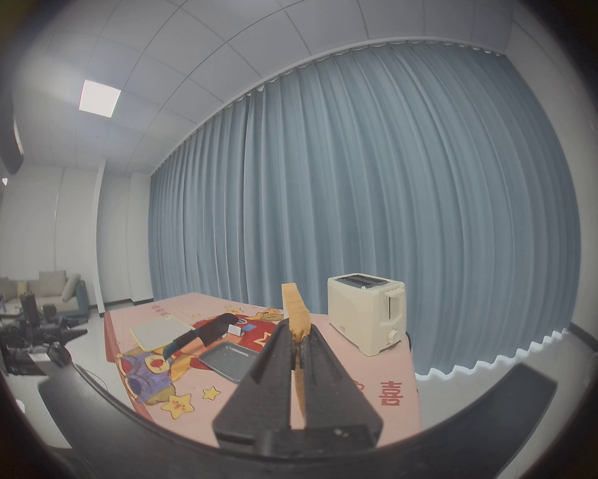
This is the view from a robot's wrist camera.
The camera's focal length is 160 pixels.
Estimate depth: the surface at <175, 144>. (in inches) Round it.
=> 84 inches.
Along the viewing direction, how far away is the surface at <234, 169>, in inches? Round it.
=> 58 inches.
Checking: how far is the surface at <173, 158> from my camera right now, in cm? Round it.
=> 221 centimetres.
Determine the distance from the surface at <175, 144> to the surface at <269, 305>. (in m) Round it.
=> 3.02 metres.
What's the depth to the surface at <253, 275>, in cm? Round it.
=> 132 centimetres.
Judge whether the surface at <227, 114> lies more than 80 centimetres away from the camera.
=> Yes.
